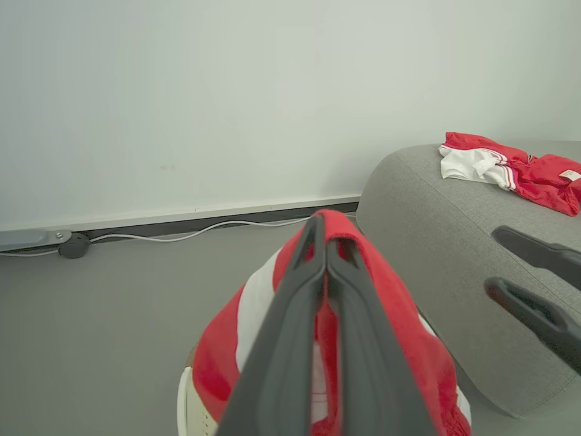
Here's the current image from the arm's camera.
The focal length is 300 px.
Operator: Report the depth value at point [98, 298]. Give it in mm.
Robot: 589 mm.
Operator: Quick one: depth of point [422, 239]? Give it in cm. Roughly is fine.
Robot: 51 cm.
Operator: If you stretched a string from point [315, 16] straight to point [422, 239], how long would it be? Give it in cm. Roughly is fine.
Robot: 45 cm.
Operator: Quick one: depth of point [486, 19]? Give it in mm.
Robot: 619 mm.
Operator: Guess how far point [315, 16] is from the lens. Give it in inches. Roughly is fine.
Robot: 21 in.
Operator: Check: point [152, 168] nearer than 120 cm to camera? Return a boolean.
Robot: True
